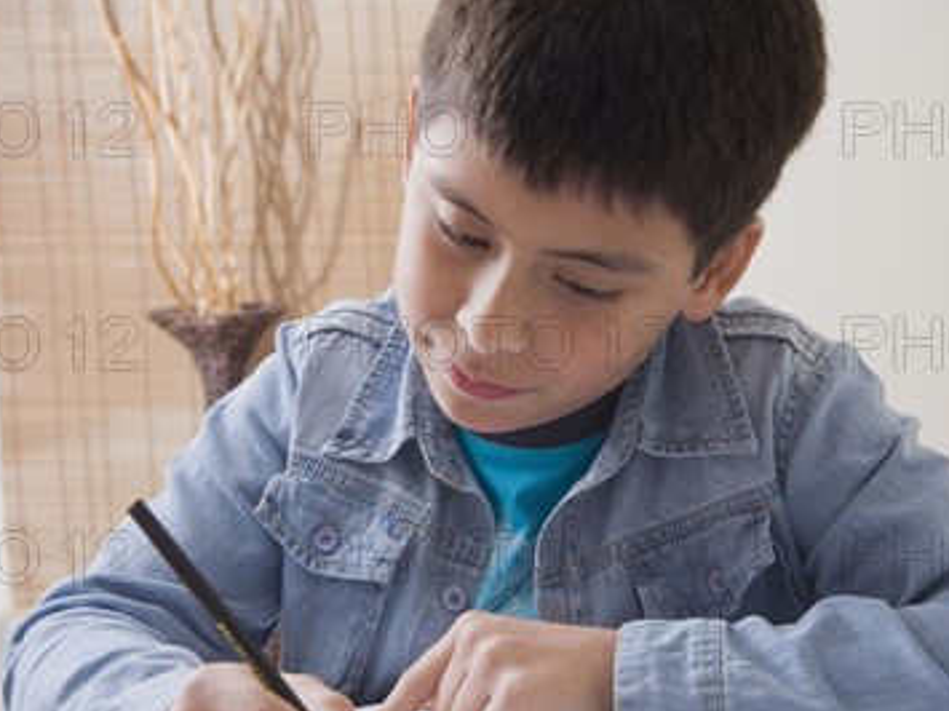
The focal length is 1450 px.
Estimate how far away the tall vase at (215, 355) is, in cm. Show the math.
Edge pixels: (146, 314), (284, 314)
True span ≈ 21.6 cm
Span in pixels = 284 − 146 = 138 px
Distance = focal length × true span / span in pixels = 1450 × 21.6 / 138 = 227.0 cm
